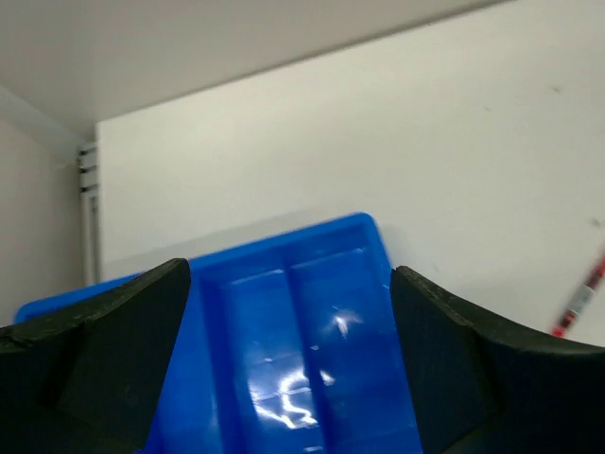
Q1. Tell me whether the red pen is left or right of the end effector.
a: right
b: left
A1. a

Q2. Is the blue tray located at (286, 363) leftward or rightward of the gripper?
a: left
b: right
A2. a

